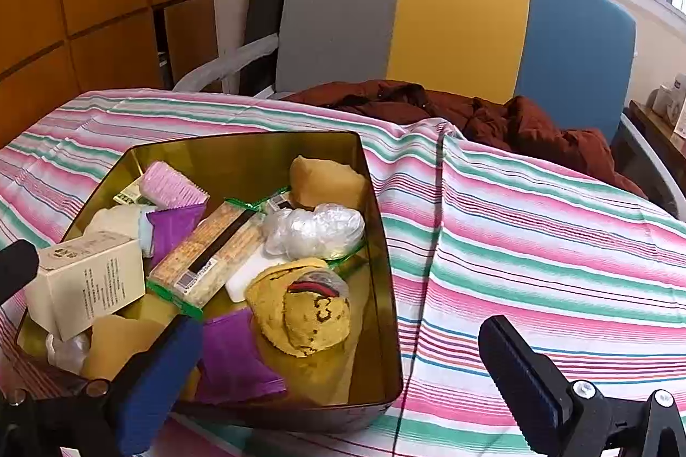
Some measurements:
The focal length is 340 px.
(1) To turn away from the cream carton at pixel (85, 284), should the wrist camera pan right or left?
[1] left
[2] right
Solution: [2] right
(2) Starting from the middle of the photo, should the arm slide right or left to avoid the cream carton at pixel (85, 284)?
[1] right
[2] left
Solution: [1] right
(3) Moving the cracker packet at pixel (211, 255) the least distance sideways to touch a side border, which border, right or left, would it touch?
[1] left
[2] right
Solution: [1] left
